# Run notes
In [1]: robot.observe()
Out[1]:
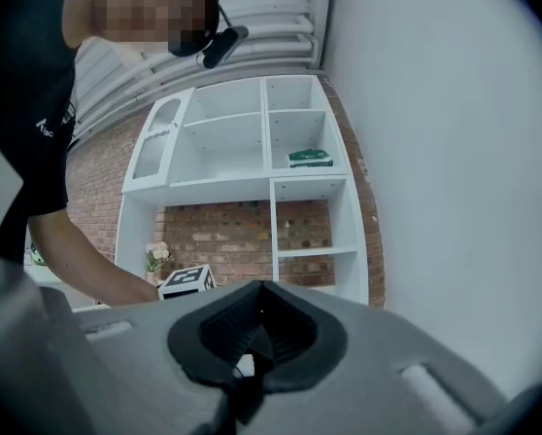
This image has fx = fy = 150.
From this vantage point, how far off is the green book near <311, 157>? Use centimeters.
About 52.7 centimeters
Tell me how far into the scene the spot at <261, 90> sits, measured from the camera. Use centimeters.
About 61.2 centimeters
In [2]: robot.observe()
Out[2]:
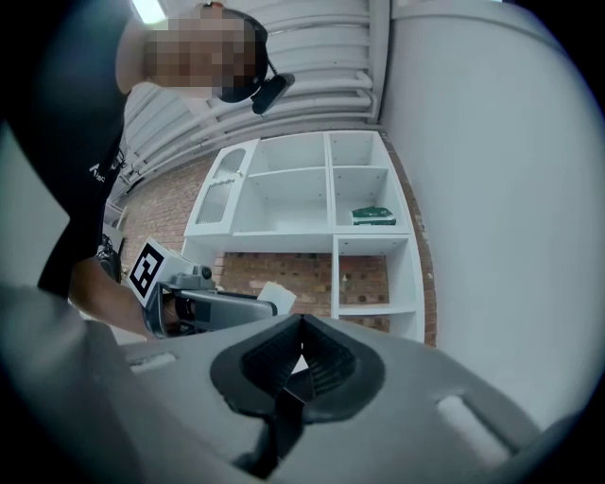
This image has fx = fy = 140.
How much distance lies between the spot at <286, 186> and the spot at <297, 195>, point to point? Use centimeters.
About 9.9 centimeters
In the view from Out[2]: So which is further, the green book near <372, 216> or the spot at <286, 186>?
The spot at <286, 186>
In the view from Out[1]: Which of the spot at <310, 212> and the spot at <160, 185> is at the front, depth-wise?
The spot at <160, 185>
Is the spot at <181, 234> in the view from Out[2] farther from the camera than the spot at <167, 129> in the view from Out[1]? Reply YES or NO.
YES
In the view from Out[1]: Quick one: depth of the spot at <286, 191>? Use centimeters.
About 58.6 centimeters
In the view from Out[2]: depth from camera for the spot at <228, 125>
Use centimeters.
About 125.8 centimeters
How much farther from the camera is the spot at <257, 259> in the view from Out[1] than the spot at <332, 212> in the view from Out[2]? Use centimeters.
22.7 centimeters
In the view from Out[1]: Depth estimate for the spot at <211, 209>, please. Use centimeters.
About 82.9 centimeters
